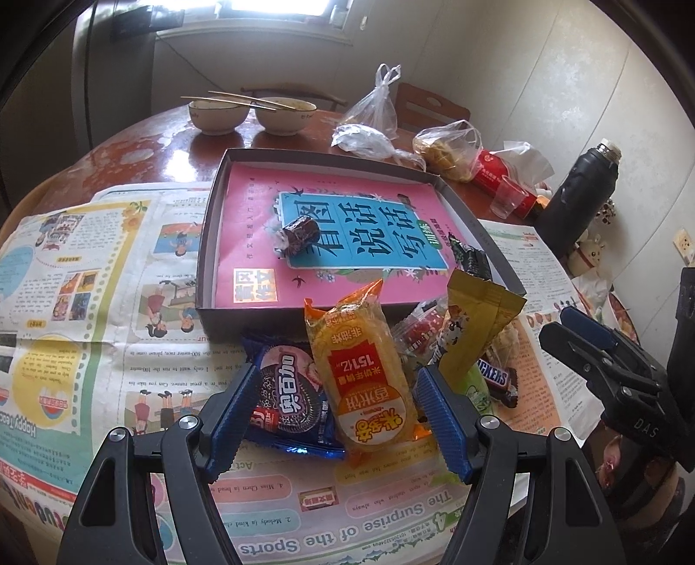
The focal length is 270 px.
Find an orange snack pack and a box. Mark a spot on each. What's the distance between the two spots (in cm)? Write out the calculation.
Orange snack pack: at (355, 356), depth ≈ 13.5 cm
Box: at (399, 224), depth ≈ 29.4 cm
Offset in the image plane ≈ 12.7 cm
Depth offset = 29.4 - 13.5 = 15.9 cm
Straight-line distance = √(offset in the image plane² + depth offset²) = √(12.7² + 15.9²) = 20.3 cm
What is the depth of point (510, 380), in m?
0.196
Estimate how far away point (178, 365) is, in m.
0.148
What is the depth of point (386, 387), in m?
0.132
